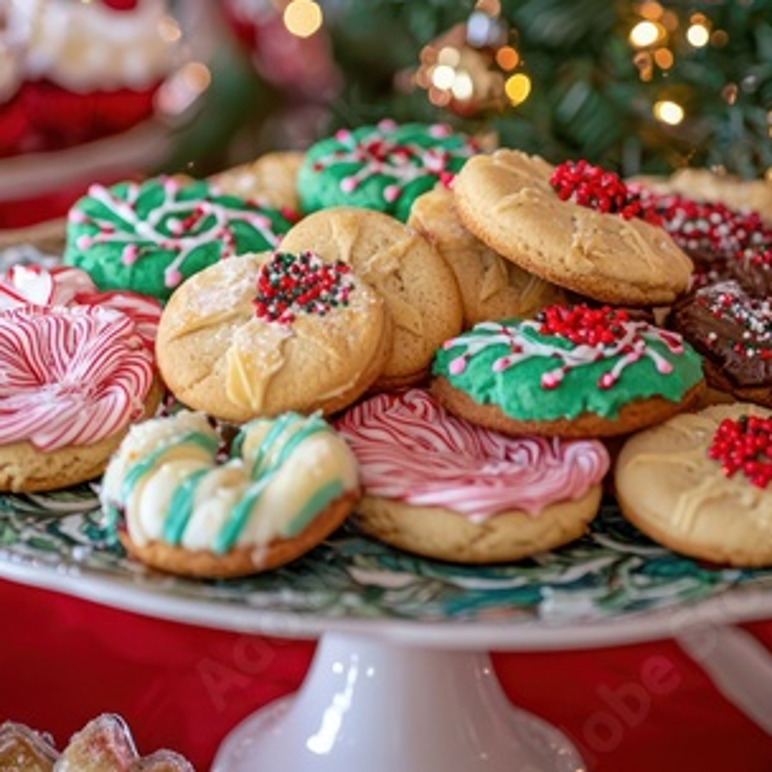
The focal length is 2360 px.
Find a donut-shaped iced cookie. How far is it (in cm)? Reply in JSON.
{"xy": [567, 374], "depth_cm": 61.8}
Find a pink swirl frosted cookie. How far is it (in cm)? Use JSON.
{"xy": [468, 483], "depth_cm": 60.3}
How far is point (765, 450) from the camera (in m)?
0.611
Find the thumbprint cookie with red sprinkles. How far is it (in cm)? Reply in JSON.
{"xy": [745, 486], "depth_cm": 60.3}
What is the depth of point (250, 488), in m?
0.587
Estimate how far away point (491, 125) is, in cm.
91.0
